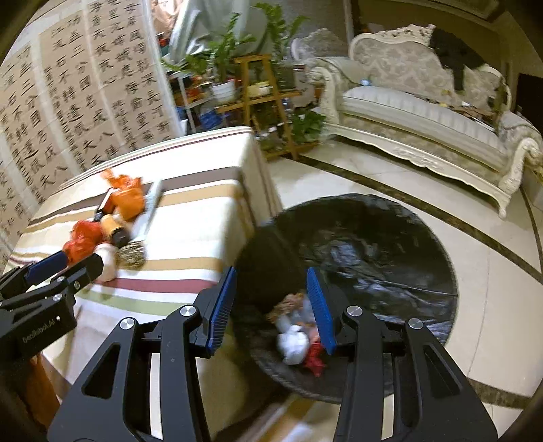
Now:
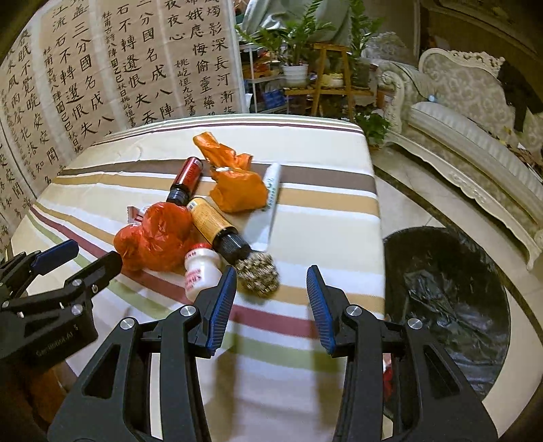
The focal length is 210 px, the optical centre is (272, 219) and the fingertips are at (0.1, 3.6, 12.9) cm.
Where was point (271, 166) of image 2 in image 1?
[155, 181]
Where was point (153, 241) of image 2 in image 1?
[76, 244]
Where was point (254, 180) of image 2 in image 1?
[132, 193]
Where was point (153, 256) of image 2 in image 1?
[77, 254]
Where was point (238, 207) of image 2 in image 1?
[128, 215]
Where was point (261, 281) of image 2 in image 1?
[131, 258]
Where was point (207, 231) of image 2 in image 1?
[108, 233]
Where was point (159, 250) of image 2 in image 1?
[80, 249]
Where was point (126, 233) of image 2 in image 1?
[66, 247]
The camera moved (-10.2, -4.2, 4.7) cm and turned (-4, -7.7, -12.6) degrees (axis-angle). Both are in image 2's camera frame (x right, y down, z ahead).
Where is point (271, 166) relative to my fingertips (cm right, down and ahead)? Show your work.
Match in image 1: (155, 181)
Lens distortion: too large to triangulate
Depth ~ 20.7 cm
Right of the camera = (x - centre x) * depth / focal length = (271 - 272) * 20.7 / 210 = -0.1 cm
Down from the camera = (y - centre y) * depth / focal length = (166 - 219) * 20.7 / 210 = -5.2 cm
From the fingertips = (right, down, depth) - fingertips = (-0.1, -5.2, 20.7) - (0.1, 3.6, 12.9) = (-0.2, -8.8, 7.8) cm
Would the fingertips close on that exact spot? no
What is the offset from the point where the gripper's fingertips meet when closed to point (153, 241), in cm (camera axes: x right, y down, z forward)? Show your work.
Match in image 1: (76, 244)
Lens distortion: too large to triangulate
Depth ~ 12.8 cm
Right of the camera ~ -8.3 cm
Down from the camera ~ 1.5 cm
From the fingertips = (right, down, depth) - fingertips = (-8.3, 1.5, 12.8) - (0.1, 3.6, 12.9) = (-8.4, -2.1, -0.1) cm
Would the fingertips close on that exact spot? no
